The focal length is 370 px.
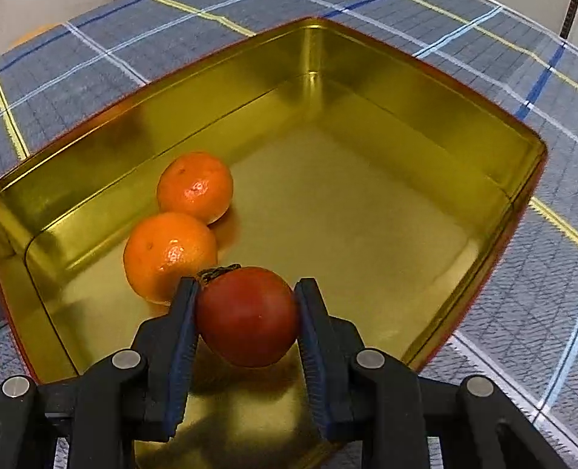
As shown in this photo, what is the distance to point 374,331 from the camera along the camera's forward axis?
15.7 centimetres

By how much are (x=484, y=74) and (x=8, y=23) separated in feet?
5.18

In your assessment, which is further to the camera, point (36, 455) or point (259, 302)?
point (259, 302)

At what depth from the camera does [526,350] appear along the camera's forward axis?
149mm

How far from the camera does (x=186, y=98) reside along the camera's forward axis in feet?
0.64

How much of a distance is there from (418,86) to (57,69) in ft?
1.03

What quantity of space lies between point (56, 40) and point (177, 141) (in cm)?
26.4

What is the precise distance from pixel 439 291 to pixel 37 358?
0.17m

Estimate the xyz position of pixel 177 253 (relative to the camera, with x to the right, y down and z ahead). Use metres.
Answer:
(-0.043, 0.008, 0.139)

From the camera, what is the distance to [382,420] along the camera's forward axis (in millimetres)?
63

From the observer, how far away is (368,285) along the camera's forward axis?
0.554 ft

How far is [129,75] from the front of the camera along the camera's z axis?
262 mm

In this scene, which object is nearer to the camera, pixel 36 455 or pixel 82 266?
pixel 36 455

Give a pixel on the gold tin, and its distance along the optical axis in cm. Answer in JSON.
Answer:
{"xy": [461, 144], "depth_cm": 20.5}

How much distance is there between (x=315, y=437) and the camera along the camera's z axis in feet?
0.43

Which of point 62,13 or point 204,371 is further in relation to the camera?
point 62,13

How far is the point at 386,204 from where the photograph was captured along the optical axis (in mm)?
195

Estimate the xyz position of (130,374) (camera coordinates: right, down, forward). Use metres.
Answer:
(-0.033, 0.031, 0.071)
